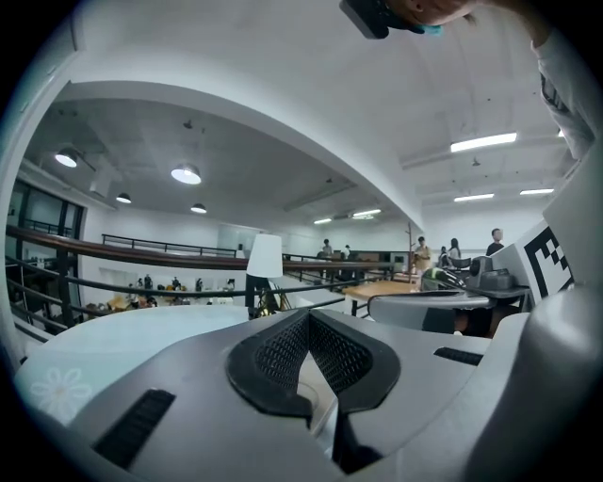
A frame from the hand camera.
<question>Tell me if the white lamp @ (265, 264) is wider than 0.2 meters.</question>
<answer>no</answer>
